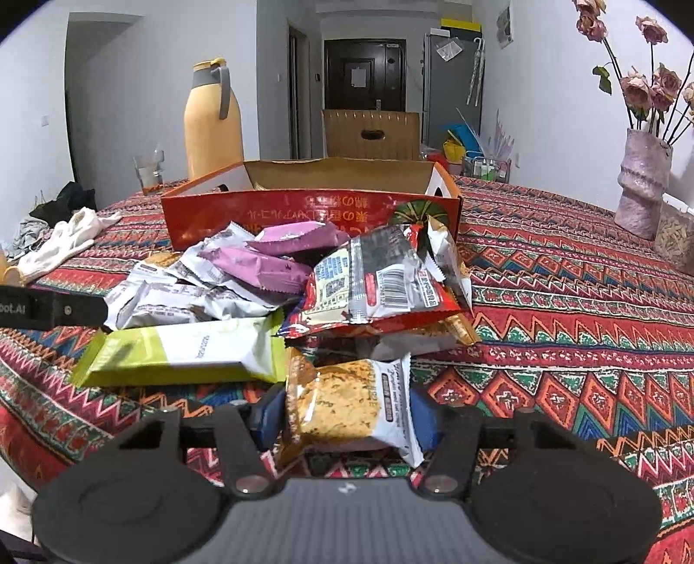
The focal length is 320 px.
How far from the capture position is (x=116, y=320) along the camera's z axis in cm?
21.4

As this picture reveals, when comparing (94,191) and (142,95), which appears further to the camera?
(142,95)

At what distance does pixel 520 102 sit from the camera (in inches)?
57.42

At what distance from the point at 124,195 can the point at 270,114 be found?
2.019 m

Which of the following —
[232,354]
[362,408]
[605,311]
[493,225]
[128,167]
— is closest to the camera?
[362,408]

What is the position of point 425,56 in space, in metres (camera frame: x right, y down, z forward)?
(0.725, -2.400, 2.247)

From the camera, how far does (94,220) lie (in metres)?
0.417

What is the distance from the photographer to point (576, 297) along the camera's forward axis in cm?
26.4

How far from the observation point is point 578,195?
958 mm

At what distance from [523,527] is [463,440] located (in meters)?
0.034

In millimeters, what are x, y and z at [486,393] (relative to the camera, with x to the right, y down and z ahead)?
(82, 47, 174)

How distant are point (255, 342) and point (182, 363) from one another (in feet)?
0.149

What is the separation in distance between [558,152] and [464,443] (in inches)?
61.86

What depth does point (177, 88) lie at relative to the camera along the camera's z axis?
2250 millimetres

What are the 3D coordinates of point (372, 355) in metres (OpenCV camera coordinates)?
(0.014, 0.024, 0.181)

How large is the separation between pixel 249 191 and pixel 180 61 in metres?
3.283

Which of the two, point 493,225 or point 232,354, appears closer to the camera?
point 232,354

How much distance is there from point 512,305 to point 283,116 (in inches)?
137.63

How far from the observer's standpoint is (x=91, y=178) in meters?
2.880

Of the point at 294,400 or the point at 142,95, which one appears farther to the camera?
the point at 142,95

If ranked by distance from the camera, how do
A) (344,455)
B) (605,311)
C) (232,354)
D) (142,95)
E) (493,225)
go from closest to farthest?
(344,455)
(232,354)
(605,311)
(493,225)
(142,95)

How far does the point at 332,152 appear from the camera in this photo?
3.793 feet

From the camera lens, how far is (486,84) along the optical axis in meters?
2.152
